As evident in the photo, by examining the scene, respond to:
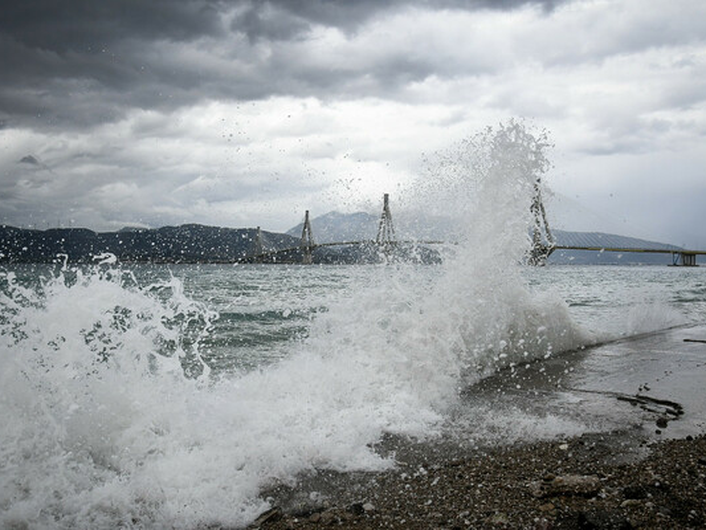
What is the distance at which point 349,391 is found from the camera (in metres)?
5.78

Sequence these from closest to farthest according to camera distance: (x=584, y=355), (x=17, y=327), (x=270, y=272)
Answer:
(x=17, y=327)
(x=584, y=355)
(x=270, y=272)

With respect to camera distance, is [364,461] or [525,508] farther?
[364,461]

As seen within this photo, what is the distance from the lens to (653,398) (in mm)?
5580

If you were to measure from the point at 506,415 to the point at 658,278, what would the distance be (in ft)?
155

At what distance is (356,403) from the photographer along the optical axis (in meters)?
5.53

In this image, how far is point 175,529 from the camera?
3.16 meters

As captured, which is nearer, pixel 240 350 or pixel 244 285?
pixel 240 350

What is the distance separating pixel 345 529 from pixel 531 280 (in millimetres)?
36522

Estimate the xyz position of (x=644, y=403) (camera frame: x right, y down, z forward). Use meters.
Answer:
(3.24, 1.54, 5.40)

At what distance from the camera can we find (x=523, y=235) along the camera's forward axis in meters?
8.47

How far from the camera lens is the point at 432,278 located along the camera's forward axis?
8.33 meters

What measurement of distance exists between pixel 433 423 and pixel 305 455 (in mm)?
1489

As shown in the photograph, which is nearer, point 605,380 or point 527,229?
point 605,380

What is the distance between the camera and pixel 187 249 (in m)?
75.2

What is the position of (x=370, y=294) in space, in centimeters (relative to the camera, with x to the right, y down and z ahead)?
(28, 49, 790)

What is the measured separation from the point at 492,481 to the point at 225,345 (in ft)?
23.6

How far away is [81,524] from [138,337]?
2.27 m

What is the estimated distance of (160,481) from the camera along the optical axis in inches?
142

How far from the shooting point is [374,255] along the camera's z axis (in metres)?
8.94

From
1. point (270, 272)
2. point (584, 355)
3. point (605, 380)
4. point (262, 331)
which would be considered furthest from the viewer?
point (270, 272)

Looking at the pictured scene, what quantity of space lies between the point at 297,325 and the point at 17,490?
29.1 feet

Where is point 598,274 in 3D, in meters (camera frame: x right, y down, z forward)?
(28.90, 1.19, 57.31)
